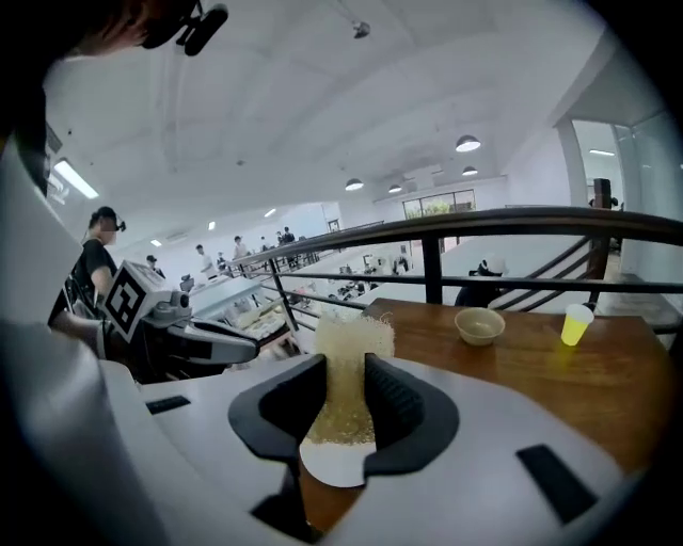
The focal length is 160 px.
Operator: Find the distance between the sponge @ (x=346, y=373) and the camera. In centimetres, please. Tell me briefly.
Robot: 10.1 cm or so.
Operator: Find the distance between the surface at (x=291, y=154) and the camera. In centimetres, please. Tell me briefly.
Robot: 363.0 cm or so.
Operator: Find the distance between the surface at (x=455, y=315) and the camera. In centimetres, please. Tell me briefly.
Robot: 43.1 cm or so.
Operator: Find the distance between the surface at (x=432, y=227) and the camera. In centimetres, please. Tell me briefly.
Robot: 49.0 cm or so.
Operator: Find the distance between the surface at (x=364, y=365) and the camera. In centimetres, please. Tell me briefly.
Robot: 10.0 cm or so.
